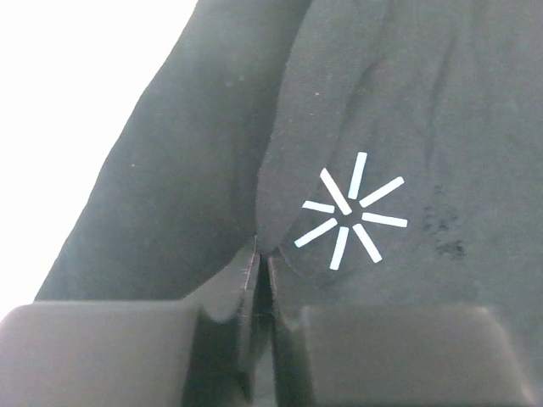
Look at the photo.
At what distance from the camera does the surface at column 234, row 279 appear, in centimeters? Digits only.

10

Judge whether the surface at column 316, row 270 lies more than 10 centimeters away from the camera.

yes

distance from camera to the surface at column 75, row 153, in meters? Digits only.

0.14

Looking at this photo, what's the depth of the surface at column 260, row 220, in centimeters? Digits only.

15

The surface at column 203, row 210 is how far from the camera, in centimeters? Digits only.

15

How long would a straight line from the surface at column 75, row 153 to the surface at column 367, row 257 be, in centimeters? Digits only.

14

